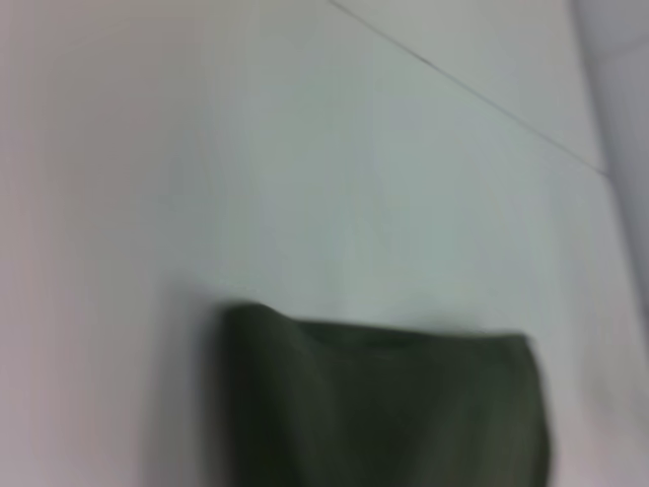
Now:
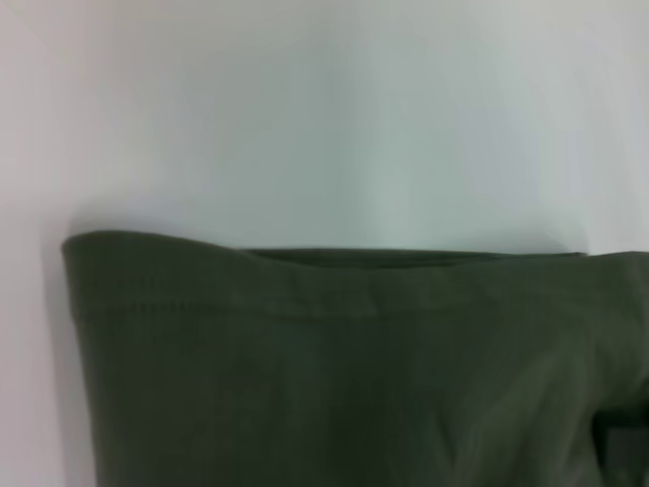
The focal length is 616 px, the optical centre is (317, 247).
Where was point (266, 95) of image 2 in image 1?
[304, 229]
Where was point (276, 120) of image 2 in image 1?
[309, 244]
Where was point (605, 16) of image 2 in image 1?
[505, 167]
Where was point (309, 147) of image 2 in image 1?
[327, 260]
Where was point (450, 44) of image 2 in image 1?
[405, 192]
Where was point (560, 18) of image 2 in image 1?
[473, 171]
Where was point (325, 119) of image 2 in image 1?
[335, 242]
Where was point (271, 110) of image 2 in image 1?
[306, 237]
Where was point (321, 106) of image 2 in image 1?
[333, 234]
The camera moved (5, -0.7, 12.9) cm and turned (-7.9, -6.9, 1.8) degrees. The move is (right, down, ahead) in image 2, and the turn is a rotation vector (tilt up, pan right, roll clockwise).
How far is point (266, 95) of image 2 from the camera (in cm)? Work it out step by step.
In image 1: (304, 229)
Lens distortion: small
With the camera's turn undone = (304, 229) rotated by (7.9, 6.9, -1.8) degrees = (377, 142)
Shift in x = 377 − 266 = 111 px
Pixels from centre = 377 − 317 = 60 px
Depth = (focal length × move right − pixels from centre × move ahead) ÷ shift = (616 × 5 − 60 × 12.9) ÷ 111 = (3080 − 774) ÷ 111 = 2306 ÷ 111 = 20.8 cm
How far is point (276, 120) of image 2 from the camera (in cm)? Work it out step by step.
In image 1: (309, 244)
Lens distortion: small
With the camera's turn undone = (309, 244) rotated by (7.9, 6.9, -1.8) degrees = (382, 157)
Shift in x = 382 − 276 = 106 px
Pixels from centre = 382 − 317 = 65 px
Depth = (focal length × move right − pixels from centre × move ahead) ÷ shift = (616 × 5 − 65 × 12.9) ÷ 106 = (3080 − 838.5) ÷ 106 = 2241.5 ÷ 106 = 21.1 cm
